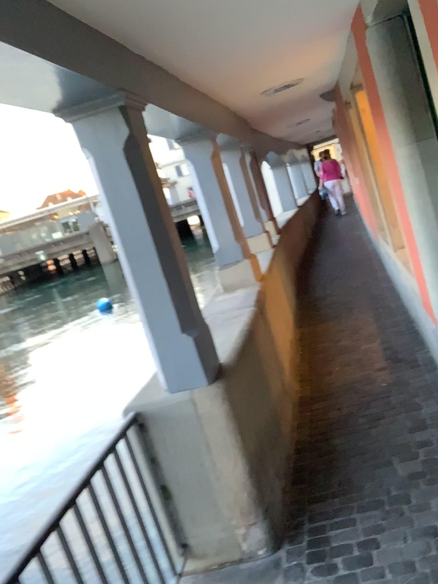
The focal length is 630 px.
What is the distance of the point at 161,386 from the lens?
2.56 metres

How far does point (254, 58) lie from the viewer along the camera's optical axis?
3.44m

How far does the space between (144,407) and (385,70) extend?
78.4 inches

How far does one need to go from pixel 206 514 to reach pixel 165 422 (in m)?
0.43

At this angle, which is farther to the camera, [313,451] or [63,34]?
[313,451]

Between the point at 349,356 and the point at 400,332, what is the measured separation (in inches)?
17.8

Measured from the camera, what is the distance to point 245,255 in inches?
180

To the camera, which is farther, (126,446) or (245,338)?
(245,338)

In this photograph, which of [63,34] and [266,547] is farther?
[266,547]

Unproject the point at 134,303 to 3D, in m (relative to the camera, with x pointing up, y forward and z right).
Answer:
(-0.04, 2.52, -0.33)

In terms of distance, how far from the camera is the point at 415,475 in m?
2.75

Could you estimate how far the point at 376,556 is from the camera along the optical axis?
2.31 meters

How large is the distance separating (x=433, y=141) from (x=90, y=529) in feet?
7.45

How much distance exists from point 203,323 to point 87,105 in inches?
37.7

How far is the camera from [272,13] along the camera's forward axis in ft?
8.52

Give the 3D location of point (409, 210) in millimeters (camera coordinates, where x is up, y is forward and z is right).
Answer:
(439, 3380, 1025)

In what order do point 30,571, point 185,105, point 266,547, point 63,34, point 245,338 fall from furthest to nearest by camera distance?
1. point 185,105
2. point 245,338
3. point 266,547
4. point 63,34
5. point 30,571

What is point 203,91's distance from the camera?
4.06 meters

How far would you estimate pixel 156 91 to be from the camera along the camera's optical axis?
2.94m

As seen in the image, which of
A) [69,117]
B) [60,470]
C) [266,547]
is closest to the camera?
[60,470]

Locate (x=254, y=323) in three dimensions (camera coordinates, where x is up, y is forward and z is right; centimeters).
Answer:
(-18, 353, 20)

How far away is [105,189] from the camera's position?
2431mm

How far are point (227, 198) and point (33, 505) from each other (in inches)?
124
